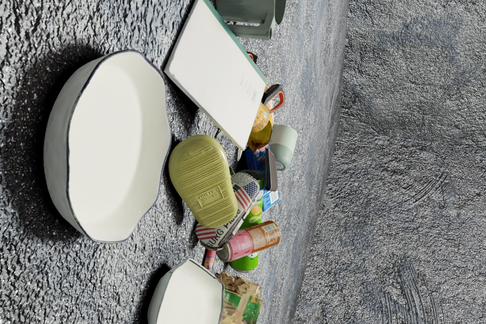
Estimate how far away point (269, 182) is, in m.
1.095
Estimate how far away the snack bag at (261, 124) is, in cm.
107.0
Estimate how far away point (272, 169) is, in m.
1.036
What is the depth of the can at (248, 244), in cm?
97.9
